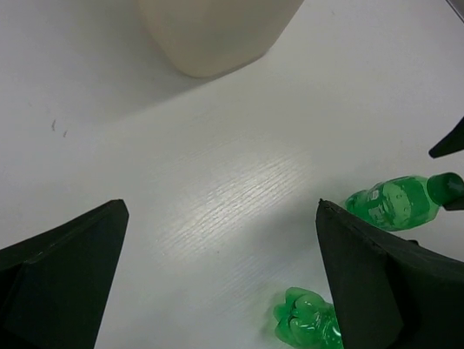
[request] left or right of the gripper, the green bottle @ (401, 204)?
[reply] right
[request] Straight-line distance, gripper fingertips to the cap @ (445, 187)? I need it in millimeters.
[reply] 273
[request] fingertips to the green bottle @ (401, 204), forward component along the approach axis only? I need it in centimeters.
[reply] 12.0
